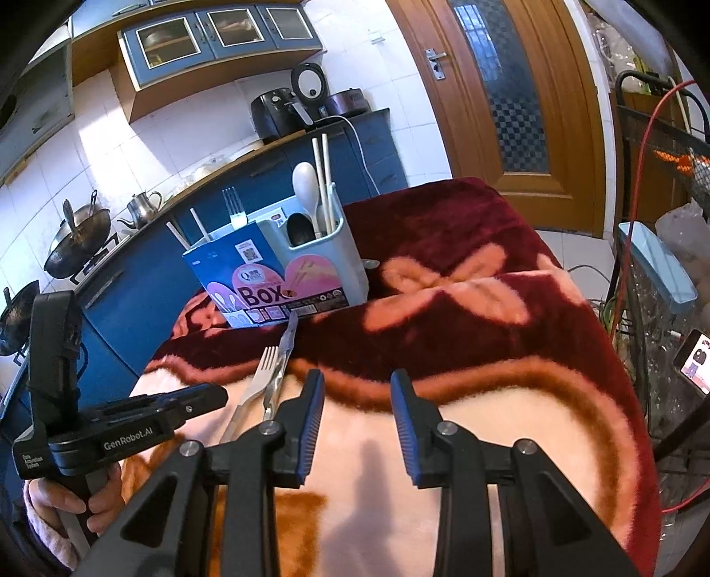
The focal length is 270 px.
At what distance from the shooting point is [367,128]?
45.71 inches

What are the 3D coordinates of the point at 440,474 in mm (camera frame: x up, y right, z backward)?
(-48, 25, -65)

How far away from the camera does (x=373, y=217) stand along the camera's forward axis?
0.434 meters

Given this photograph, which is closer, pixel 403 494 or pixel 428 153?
pixel 403 494

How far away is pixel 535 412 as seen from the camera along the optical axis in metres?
0.126

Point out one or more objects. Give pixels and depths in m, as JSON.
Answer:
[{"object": "fork", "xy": [259, 377], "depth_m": 0.232}]

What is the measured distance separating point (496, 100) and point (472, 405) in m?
1.393

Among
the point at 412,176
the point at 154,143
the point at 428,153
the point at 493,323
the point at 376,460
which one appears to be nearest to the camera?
the point at 376,460

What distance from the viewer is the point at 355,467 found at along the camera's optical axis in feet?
0.479

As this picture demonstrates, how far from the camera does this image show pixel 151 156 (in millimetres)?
833

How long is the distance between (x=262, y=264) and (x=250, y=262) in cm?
1.3

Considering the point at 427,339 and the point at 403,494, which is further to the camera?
the point at 427,339

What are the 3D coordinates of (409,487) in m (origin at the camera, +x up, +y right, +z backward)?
(-0.099, 0.030, -0.125)

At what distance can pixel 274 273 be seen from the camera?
0.827 ft

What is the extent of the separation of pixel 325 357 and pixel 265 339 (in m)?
0.089

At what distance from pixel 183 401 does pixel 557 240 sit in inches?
60.40

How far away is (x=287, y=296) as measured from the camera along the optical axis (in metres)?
0.271

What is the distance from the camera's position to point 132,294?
561 millimetres
